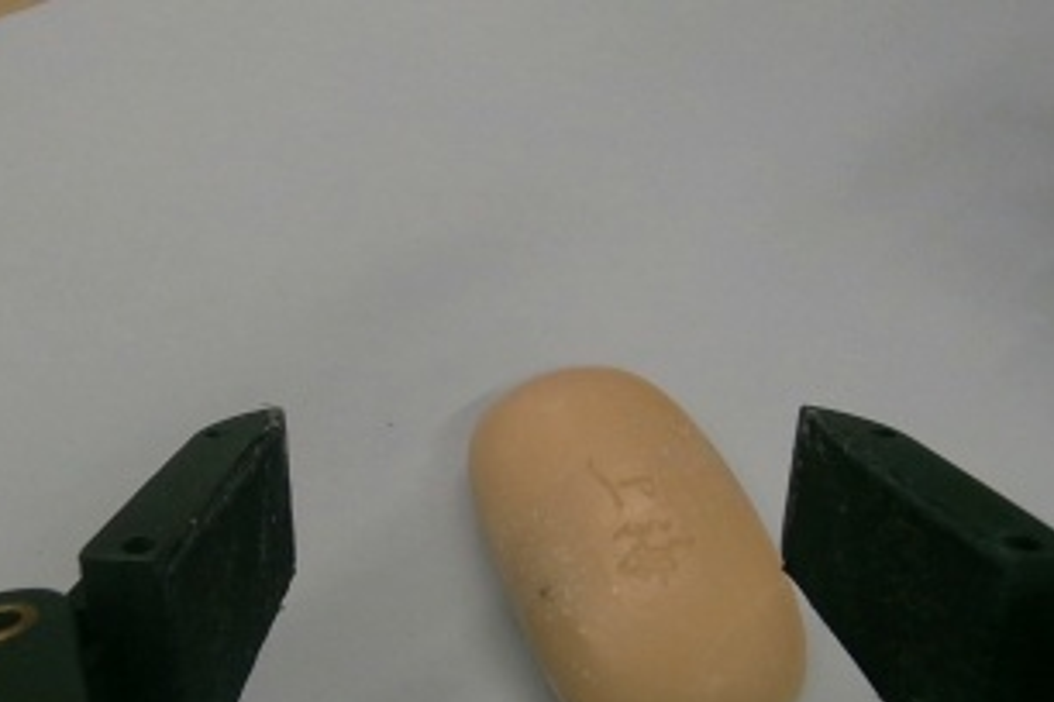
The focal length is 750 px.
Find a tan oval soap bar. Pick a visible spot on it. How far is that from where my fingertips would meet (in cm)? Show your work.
Where the fingertips would meet: at (525, 463), depth ≈ 11.4 cm
Tan oval soap bar: at (635, 559), depth ≈ 15.0 cm
Forward = object depth − fingertip depth = 15.0 − 11.4 = 3.6 cm
Right of the fingertips ≈ 2.5 cm
Down from the fingertips ≈ 2.2 cm
Distance = √(forward² + right² + down²) = √(3.6² + 2.5² + 2.2²) = 4.9 cm
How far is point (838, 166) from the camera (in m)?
0.254
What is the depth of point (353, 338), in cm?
21.4
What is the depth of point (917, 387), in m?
0.206
